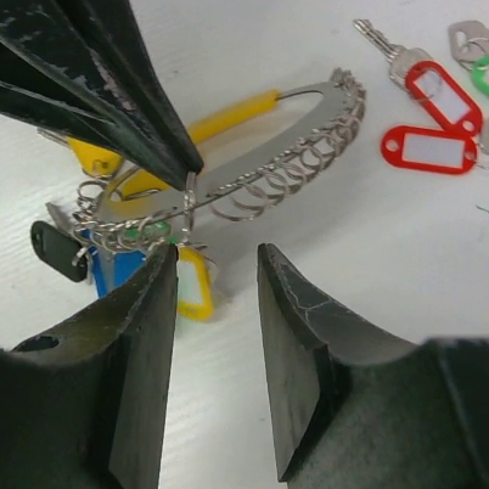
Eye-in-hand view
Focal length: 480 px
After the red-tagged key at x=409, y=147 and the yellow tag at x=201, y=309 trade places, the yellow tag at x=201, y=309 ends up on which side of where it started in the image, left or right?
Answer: Right
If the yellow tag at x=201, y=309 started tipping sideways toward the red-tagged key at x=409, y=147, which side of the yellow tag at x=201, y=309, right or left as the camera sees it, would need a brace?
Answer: Right
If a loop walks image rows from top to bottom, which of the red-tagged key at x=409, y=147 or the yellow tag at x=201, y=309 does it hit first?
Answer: The red-tagged key
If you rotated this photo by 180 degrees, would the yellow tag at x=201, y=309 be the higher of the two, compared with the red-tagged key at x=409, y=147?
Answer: Yes
